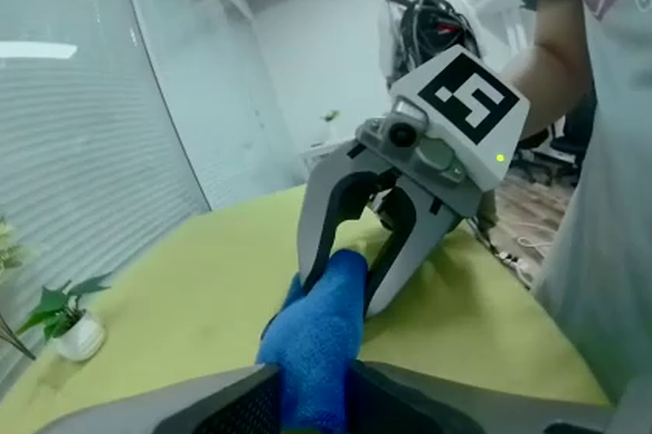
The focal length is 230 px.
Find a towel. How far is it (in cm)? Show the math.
Pixel: (314, 338)
Edges: (263, 338), (357, 351)
Apparent size = √((357 − 263)² + (351 − 338)²) = 95 px
Actual size ≈ 4.8 cm
Depth = focal length × actual size / apparent size = 230 × 4.8 / 95 = 11.6 cm
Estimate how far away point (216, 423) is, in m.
0.054
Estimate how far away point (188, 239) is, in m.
0.480
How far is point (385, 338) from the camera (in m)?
0.145
